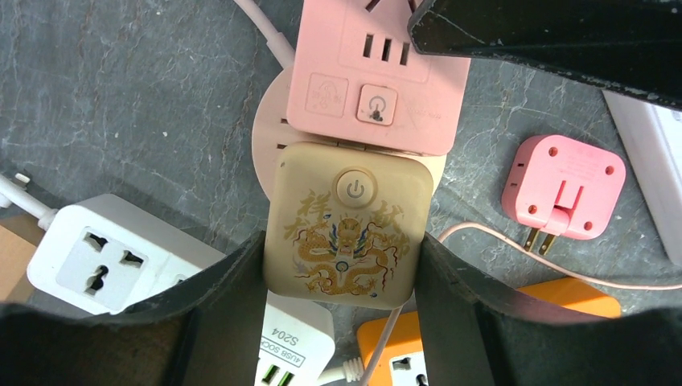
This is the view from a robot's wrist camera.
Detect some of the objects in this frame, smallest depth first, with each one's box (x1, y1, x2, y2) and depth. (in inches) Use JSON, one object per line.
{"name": "pink plug adapter", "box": [287, 0, 470, 155], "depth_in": 4.6}
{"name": "white power strip", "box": [27, 195, 224, 314], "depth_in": 6.8}
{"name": "pink round power socket", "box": [252, 68, 446, 199], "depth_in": 6.8}
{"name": "white power strip", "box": [254, 292, 335, 386], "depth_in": 7.5}
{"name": "white power strip", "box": [604, 92, 682, 265], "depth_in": 7.9}
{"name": "pink plug adapter", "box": [502, 135, 626, 255], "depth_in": 8.1}
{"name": "orange power strip", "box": [357, 277, 621, 386], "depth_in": 8.4}

